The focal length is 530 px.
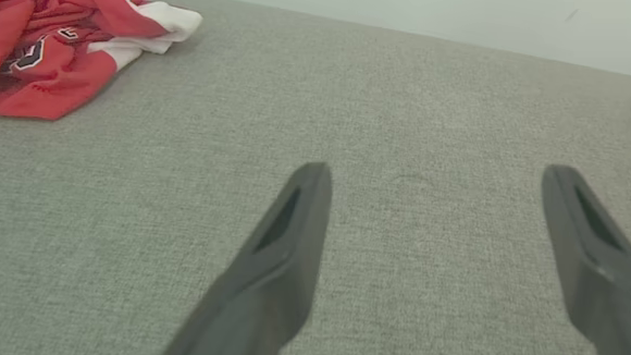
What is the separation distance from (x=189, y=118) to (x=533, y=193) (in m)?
0.196

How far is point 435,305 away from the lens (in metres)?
0.219

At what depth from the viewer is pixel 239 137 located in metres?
0.297

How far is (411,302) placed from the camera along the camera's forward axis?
0.722 ft

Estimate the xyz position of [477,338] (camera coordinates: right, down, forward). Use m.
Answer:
(0.066, 0.066, 0.209)

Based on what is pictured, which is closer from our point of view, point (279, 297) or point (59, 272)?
point (279, 297)

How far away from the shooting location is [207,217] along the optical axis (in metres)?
0.251

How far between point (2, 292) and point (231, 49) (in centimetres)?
21.9

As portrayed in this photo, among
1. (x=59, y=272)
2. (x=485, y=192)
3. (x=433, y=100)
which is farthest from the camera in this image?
(x=433, y=100)

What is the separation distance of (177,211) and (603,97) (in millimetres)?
331

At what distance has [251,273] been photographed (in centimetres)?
8.3

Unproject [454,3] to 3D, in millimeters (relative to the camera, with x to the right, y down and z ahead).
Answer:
(173, -218, 634)

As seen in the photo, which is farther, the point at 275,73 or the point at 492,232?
the point at 275,73

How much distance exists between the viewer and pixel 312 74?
0.361m

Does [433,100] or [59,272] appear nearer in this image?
[59,272]

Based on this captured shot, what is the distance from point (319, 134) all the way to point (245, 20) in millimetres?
180

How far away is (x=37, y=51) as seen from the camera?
0.311 metres

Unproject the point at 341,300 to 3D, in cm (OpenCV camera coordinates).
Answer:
(1.1, 5.1, 22.0)

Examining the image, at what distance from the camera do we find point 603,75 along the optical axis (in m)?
0.438

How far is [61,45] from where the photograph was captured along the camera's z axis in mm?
314

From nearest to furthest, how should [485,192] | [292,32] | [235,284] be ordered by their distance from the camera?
[235,284], [485,192], [292,32]

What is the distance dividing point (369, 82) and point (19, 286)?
23.0cm

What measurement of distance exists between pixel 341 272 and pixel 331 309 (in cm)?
1.9
